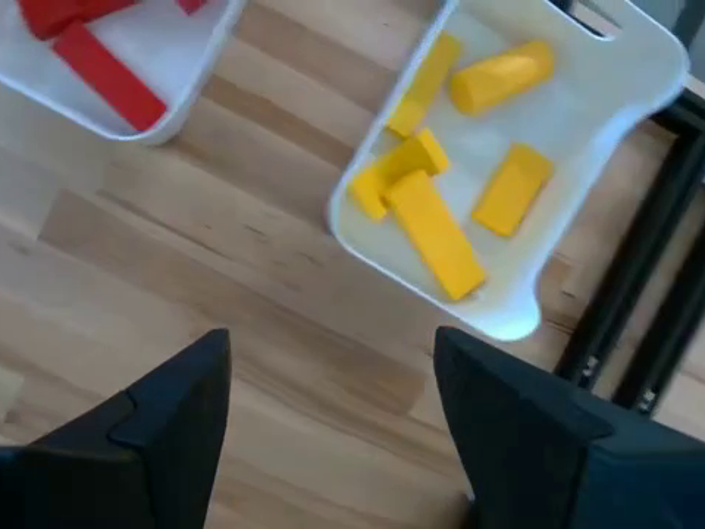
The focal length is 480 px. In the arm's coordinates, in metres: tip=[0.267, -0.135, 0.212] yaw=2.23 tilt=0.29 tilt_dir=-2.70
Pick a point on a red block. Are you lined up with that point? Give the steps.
Red block: at (80, 49)
Where the gripper would land: (286, 268)
Offset right in the image ≈ -0.129 m
Offset up in the image ≈ 0.138 m
Image right, in the arm's axes = (cos(yaw), sin(yaw)) = (cos(2.23), sin(2.23)) = (-0.612, 0.790)
Image up, in the arm's axes = (-sin(yaw), cos(yaw)) = (-0.790, -0.612)
Move = offset right × image right + offset up × image up = -0.129 × (-0.612, 0.790) + 0.138 × (-0.790, -0.612) = (-0.030, -0.186) m
Target = tip + move = (0.267, -0.135) + (-0.030, -0.186) = (0.237, -0.321) m
Distance to move = √((-0.030)² + (-0.186)²) = 0.188 m
Lined up (within 0.02 m)? 0.188 ≥ 0.02, so no
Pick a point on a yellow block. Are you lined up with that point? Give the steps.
Yellow block: at (422, 212)
Where the gripper would land: (286, 268)
Offset right in the image ≈ 0.091 m
Offset up in the image ≈ 0.039 m
Image right, in the arm's axes = (cos(yaw), sin(yaw)) = (cos(2.23), sin(2.23)) = (-0.612, 0.790)
Image up, in the arm's axes = (-sin(yaw), cos(yaw)) = (-0.790, -0.612)
Move = offset right × image right + offset up × image up = 0.091 × (-0.612, 0.790) + 0.039 × (-0.790, -0.612) = (-0.087, 0.048) m
Target = tip + move = (0.267, -0.135) + (-0.087, 0.048) = (0.180, -0.087) m
Distance to move = √((-0.087)² + 0.048²) = 0.099 m
Lined up (within 0.02 m)? 0.099 ≥ 0.02, so no
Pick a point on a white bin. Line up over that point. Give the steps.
White bin: at (168, 43)
Where the gripper would land: (286, 268)
Offset right in the image ≈ -0.078 m
Offset up in the image ≈ 0.148 m
Image right, in the arm's axes = (cos(yaw), sin(yaw)) = (cos(2.23), sin(2.23)) = (-0.612, 0.790)
Image up, in the arm's axes = (-sin(yaw), cos(yaw)) = (-0.790, -0.612)
Move = offset right × image right + offset up × image up = -0.078 × (-0.612, 0.790) + 0.148 × (-0.790, -0.612) = (-0.069, -0.152) m
Target = tip + move = (0.267, -0.135) + (-0.069, -0.152) = (0.198, -0.287) m
Distance to move = √((-0.069)² + (-0.152)²) = 0.167 m
Lined up to begin with (within 0.02 m)? 0.167 ≥ 0.02, so no
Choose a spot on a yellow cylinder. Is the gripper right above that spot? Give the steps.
Yellow cylinder: at (507, 74)
Where the gripper would land: (286, 268)
Offset right in the image ≈ 0.145 m
Offset up in the image ≈ 0.132 m
Image right, in the arm's axes = (cos(yaw), sin(yaw)) = (cos(2.23), sin(2.23)) = (-0.612, 0.790)
Image up, in the arm's axes = (-sin(yaw), cos(yaw)) = (-0.790, -0.612)
Move = offset right × image right + offset up × image up = 0.145 × (-0.612, 0.790) + 0.132 × (-0.790, -0.612) = (-0.193, 0.034) m
Target = tip + move = (0.267, -0.135) + (-0.193, 0.034) = (0.074, -0.101) m
Distance to move = √((-0.193)² + 0.034²) = 0.196 m
Lined up (within 0.02 m)? 0.196 ≥ 0.02, so no
